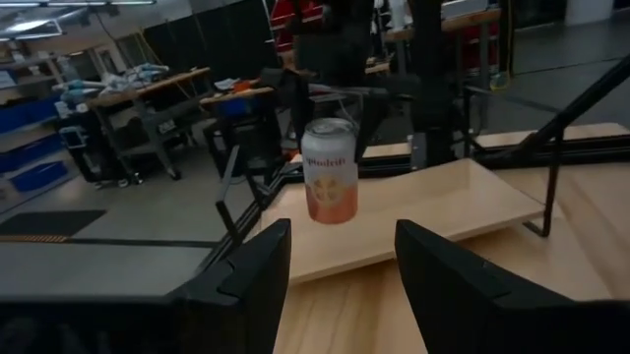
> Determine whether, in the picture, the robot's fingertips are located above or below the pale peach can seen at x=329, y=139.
In the picture, the robot's fingertips are below the pale peach can seen at x=329, y=139.
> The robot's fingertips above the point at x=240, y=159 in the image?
No.
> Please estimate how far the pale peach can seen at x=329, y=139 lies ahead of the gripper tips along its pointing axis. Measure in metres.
The pale peach can seen at x=329, y=139: 0.249 metres.
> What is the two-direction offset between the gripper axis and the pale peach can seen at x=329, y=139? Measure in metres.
It's 0.002 metres to the right and 0.022 metres down.
